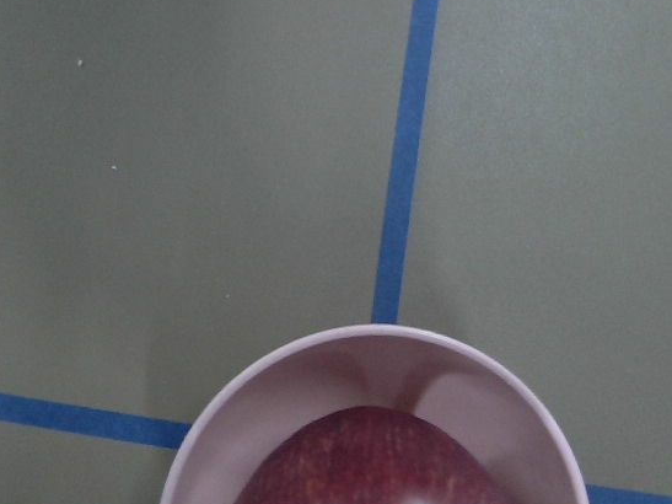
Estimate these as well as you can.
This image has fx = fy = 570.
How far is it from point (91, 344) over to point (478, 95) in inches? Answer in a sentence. As the crow flies, point (91, 344) to point (478, 95) is 6.9 in.
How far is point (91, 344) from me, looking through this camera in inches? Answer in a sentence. In camera coordinates, point (91, 344) has a depth of 8.4 in.
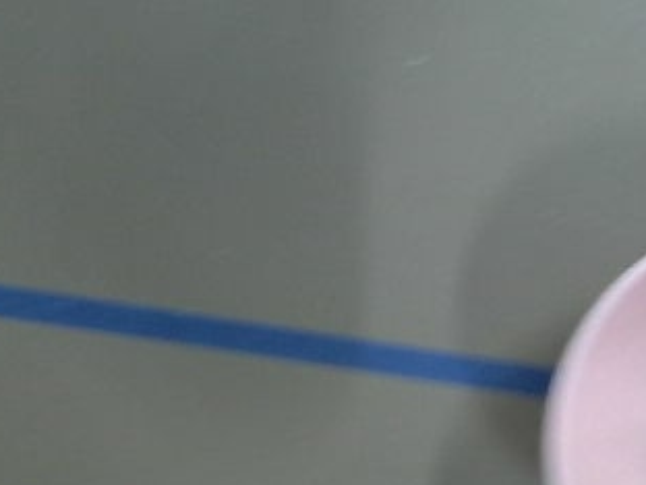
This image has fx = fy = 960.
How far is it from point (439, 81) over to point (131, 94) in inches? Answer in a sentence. As the crow flies, point (439, 81) to point (131, 94) is 3.9 in.
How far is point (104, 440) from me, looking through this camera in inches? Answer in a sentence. In camera coordinates, point (104, 440) has a depth of 12.2 in.
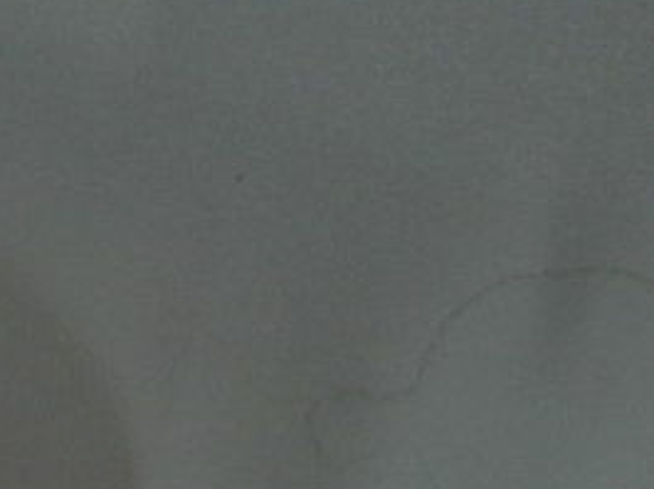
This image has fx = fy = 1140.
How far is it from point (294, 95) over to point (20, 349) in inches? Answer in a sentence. As the crow flies, point (294, 95) to point (20, 349) is 3.3 in.
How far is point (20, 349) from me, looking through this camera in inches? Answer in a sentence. In camera coordinates, point (20, 349) has a depth of 9.8 in.
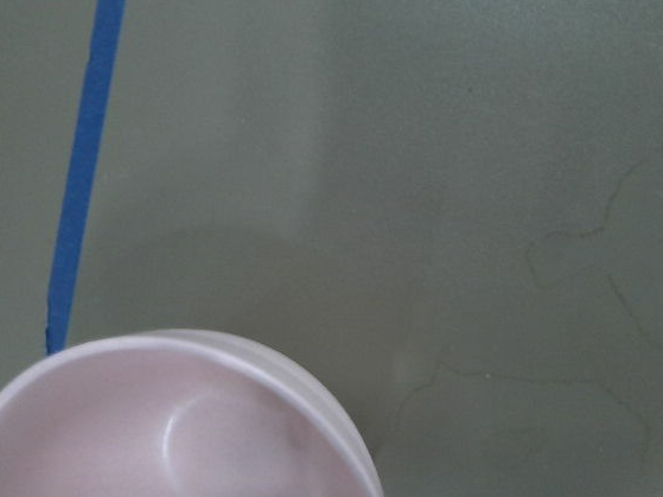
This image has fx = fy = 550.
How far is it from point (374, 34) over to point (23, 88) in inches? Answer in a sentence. As the crow flies, point (374, 34) to point (23, 88) is 4.9 in.
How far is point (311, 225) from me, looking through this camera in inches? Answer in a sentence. In camera coordinates, point (311, 225) has a depth of 7.3 in.
